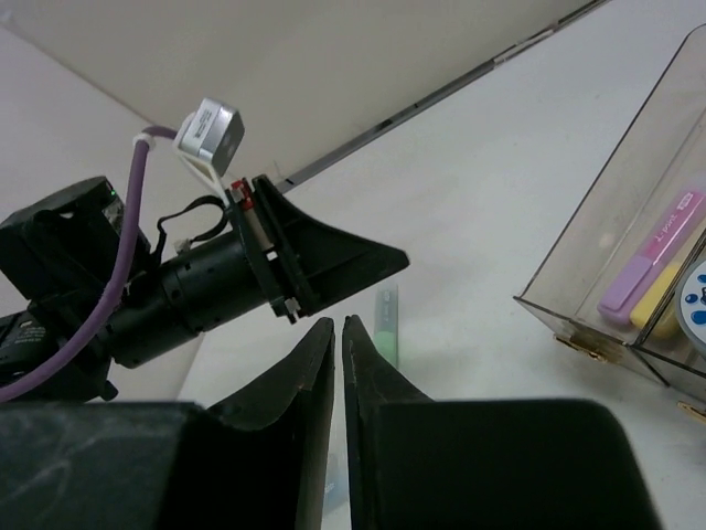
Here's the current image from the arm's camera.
The forward offset of the pink marker near (685, 214) from the gripper's fingertips along the approach axis is 12.4 centimetres.
The distance separating the green highlighter near (386, 298) from the fingertips is 34.6 centimetres.
For alignment with the pink marker near (685, 214), the direction of travel is right.
